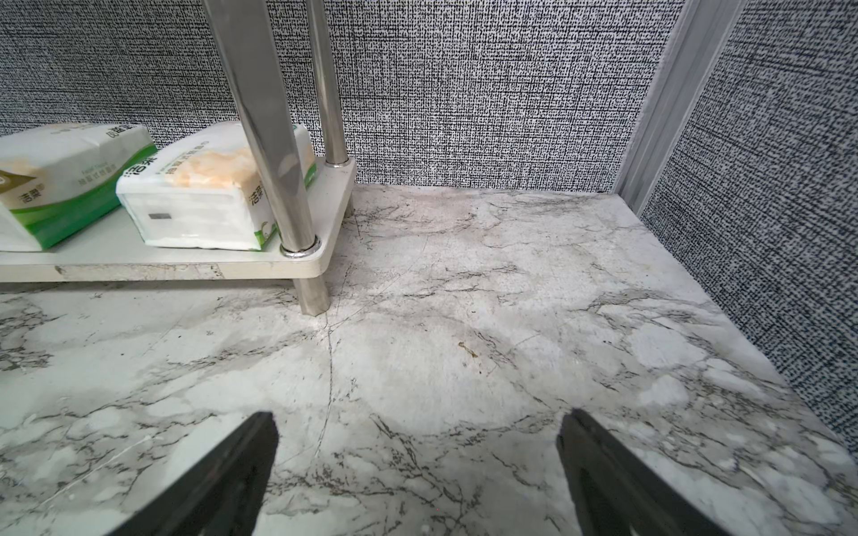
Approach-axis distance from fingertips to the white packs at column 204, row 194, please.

about 13 cm

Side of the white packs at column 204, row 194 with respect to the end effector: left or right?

left

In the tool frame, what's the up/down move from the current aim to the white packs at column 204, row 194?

3 cm up

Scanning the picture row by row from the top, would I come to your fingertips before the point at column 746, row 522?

yes

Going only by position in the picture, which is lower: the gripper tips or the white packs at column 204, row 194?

the gripper tips

